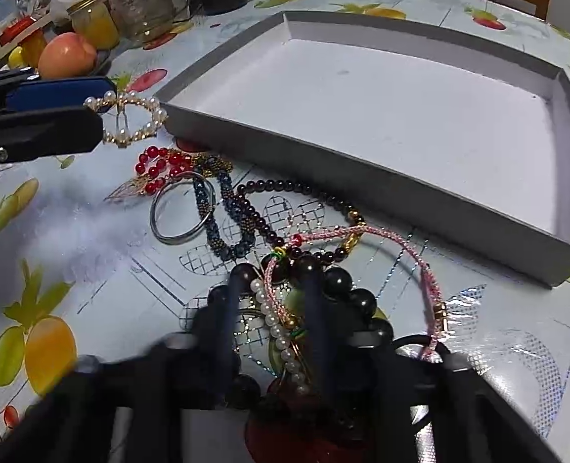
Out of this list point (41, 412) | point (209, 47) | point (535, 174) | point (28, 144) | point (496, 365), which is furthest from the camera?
point (209, 47)

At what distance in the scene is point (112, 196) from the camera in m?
0.206

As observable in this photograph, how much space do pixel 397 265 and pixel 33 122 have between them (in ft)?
0.545

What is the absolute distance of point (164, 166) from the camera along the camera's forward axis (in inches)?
8.12

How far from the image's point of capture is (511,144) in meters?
0.166

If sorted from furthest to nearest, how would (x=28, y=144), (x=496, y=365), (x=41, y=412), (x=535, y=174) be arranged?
1. (x=535, y=174)
2. (x=496, y=365)
3. (x=28, y=144)
4. (x=41, y=412)

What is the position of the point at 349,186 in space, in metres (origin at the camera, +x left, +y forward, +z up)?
(-0.033, 0.154, 0.023)

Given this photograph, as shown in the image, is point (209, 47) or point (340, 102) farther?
point (209, 47)

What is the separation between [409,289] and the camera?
0.135 meters

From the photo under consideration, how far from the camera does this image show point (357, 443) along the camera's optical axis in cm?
10.2

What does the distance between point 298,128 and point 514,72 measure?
0.202 m

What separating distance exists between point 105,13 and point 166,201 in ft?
1.657

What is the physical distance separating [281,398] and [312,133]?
16.2cm

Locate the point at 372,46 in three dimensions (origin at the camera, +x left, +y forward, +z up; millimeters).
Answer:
(-88, 256, 177)

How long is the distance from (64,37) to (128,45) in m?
0.163

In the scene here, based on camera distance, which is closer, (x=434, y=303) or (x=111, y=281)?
(x=434, y=303)

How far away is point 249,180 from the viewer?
19.0 cm

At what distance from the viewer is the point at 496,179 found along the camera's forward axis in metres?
0.155

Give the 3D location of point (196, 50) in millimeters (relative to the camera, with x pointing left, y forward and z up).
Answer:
(111, 336, 228)

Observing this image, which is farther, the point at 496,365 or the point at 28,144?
the point at 496,365

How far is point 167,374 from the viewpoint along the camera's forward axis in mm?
66

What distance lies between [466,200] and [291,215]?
0.302 feet

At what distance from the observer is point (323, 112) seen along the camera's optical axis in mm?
213
